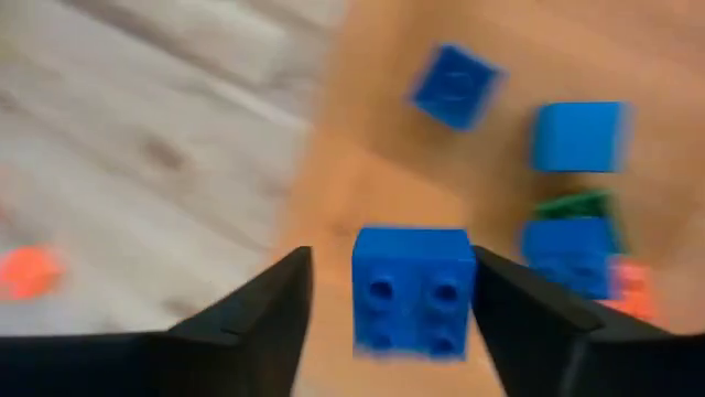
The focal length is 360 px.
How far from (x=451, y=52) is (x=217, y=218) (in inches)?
7.32

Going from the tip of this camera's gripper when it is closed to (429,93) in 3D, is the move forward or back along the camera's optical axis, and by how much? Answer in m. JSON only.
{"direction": "forward", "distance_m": 0.050}

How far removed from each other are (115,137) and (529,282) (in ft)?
0.973

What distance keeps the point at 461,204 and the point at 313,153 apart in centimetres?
9.4

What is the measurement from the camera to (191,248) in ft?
0.856

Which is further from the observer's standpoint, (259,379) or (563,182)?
(563,182)

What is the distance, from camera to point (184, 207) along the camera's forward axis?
25.7 cm

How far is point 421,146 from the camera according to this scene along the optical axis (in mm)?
204

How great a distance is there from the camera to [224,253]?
25.3 cm

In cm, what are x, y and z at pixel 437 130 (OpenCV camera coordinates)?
(4.4, -3.9, 20.0)

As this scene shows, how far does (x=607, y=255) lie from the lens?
146 mm

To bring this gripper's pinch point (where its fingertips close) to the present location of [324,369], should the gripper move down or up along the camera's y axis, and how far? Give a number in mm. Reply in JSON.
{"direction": "down", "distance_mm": 98}

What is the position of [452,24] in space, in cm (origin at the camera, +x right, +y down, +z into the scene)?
(4.9, -9.3, 18.9)

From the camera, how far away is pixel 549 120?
15.8 centimetres

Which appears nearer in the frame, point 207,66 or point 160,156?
point 207,66

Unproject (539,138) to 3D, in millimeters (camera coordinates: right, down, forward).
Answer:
(88, -30, 174)

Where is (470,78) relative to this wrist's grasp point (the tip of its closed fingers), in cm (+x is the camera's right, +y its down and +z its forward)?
(3.7, -7.0, 4.3)

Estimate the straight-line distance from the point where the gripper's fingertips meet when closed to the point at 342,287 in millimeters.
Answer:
130

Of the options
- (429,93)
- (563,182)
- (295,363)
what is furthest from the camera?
(563,182)

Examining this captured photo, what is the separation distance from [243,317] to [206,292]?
0.225 metres

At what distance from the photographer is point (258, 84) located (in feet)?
0.742

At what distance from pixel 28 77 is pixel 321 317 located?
29.8cm

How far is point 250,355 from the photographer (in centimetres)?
6.0

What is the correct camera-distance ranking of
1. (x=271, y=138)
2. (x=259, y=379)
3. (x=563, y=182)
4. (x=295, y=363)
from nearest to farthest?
1. (x=259, y=379)
2. (x=295, y=363)
3. (x=563, y=182)
4. (x=271, y=138)

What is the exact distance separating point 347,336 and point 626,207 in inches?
6.96

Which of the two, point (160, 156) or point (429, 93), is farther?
point (160, 156)

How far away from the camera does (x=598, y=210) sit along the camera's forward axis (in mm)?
160
